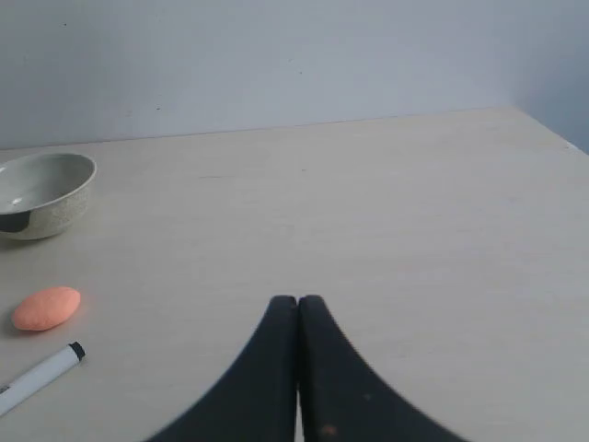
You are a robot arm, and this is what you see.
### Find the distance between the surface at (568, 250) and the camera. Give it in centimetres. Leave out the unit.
41.0

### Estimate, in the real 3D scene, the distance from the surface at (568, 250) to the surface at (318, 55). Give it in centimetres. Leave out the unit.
38.8

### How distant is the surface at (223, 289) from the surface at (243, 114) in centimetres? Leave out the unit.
34.3

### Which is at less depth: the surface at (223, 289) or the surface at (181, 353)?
surface at (181, 353)

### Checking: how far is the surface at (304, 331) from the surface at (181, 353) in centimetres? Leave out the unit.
26.5

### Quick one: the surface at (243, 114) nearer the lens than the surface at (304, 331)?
no

